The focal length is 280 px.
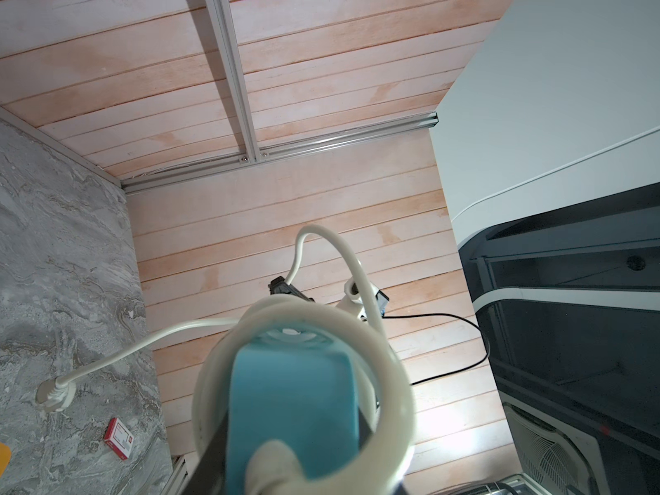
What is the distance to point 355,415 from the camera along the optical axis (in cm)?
7.4

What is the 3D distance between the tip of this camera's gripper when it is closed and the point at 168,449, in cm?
77.5

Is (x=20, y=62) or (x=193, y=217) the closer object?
(x=20, y=62)

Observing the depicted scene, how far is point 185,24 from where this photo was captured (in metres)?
0.398

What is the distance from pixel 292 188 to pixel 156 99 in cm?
40.0

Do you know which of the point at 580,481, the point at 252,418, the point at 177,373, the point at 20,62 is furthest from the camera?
the point at 580,481

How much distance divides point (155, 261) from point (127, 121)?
0.359 m

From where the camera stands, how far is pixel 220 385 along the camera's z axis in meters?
0.082

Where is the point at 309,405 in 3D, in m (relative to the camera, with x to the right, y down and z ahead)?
(-0.006, 0.039, 0.073)

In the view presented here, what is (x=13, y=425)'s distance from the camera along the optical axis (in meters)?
0.297

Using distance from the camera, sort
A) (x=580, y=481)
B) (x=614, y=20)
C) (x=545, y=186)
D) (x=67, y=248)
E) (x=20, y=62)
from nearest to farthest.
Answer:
(x=20, y=62) → (x=67, y=248) → (x=614, y=20) → (x=545, y=186) → (x=580, y=481)

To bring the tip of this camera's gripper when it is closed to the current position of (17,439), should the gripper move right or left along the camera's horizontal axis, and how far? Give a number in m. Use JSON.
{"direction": "left", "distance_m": 0.382}

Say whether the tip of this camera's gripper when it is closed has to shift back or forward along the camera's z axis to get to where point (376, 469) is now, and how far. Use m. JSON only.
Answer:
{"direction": "back", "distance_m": 0.028}

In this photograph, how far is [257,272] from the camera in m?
0.784

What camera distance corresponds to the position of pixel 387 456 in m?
0.068

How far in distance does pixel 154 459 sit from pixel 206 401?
0.715 m

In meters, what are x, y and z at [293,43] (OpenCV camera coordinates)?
(-0.070, -0.343, 0.500)

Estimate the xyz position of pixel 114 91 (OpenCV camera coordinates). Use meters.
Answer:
(-0.382, -0.259, 0.452)

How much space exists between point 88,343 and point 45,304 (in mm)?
106

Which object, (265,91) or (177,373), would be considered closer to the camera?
(265,91)

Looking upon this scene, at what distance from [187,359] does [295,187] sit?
551mm

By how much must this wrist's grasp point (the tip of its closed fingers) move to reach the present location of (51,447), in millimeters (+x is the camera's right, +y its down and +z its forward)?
(-380, 211, 245)

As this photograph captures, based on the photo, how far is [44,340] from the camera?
36.1 centimetres

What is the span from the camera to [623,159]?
1418mm

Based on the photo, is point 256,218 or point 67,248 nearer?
point 67,248

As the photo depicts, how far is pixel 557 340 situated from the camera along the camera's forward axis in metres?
2.735

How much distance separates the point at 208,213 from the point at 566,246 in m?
2.484
